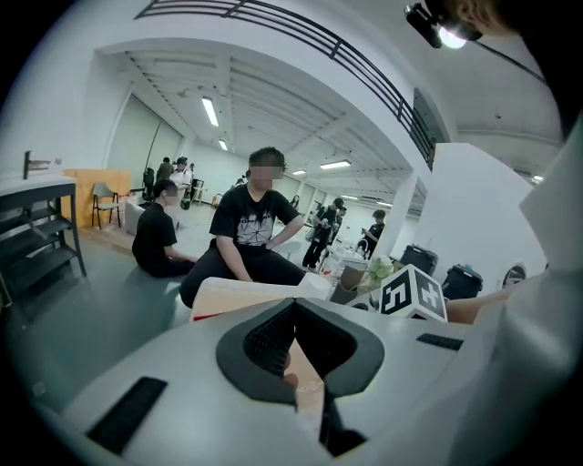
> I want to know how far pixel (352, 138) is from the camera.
2.288 m
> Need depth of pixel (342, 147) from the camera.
2.788 m
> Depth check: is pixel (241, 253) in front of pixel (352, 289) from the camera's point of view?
no
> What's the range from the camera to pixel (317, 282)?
0.434 m
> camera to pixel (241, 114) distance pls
2.431 m
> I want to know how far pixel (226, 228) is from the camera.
0.712 m
